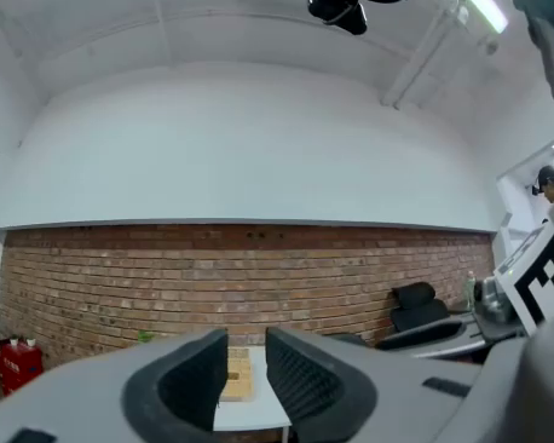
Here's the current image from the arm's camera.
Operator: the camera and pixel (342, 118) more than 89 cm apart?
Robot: Yes.
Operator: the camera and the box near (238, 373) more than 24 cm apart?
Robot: Yes.
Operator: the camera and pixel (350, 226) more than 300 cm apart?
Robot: No.
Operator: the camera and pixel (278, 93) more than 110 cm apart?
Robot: Yes.
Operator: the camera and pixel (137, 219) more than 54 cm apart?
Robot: Yes.
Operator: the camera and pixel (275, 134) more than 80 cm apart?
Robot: Yes.
